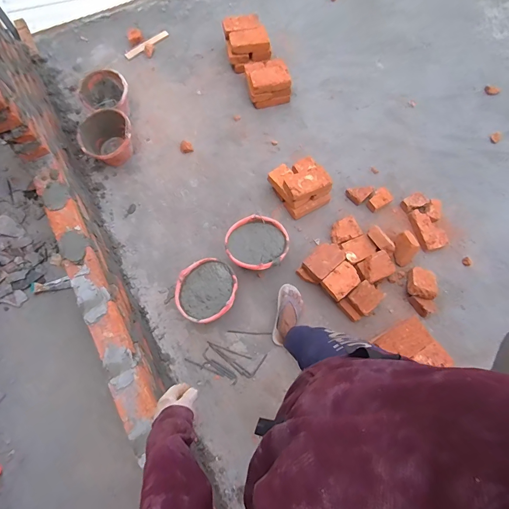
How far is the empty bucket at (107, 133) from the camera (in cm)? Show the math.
Edge pixels: (109, 108), (110, 165)
Physical size ≈ 26.9 cm
Size in the image = √((110 − 109)² + (165 − 108)²) = 57 px
Focal length ≈ 330 px
Depth = focal length × physical size / size in the image = 330 × 26.9 / 57 = 155.7 cm
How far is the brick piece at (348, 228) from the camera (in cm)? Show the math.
Edge pixels: (330, 237), (359, 225)
Physical size ≈ 14.1 cm
Size in the image = √((359 − 330)² + (237 − 225)²) = 31 px
Depth = focal length × physical size / size in the image = 330 × 14.1 / 31 = 150.1 cm
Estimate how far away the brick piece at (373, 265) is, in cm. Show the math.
Edge pixels: (360, 276), (391, 258)
Physical size ≈ 15.3 cm
Size in the image = √((391 − 360)² + (276 − 258)²) = 36 px
Depth = focal length × physical size / size in the image = 330 × 15.3 / 36 = 140.2 cm
